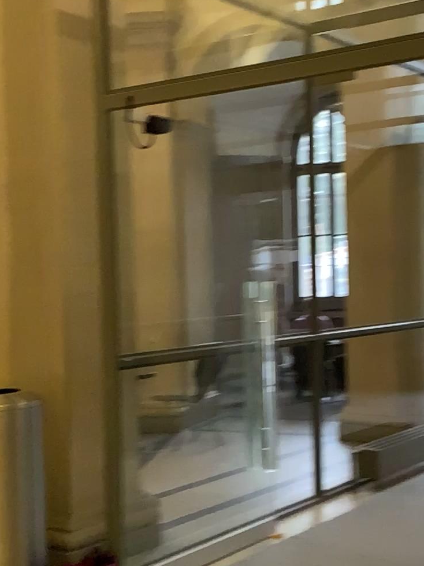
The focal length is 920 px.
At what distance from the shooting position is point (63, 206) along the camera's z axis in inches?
198

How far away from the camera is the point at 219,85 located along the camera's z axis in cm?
432

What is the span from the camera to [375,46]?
12.3 feet

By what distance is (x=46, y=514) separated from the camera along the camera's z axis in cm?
499

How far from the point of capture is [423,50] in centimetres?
363

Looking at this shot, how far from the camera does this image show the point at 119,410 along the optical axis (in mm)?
4760

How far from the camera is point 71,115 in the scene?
5052 millimetres
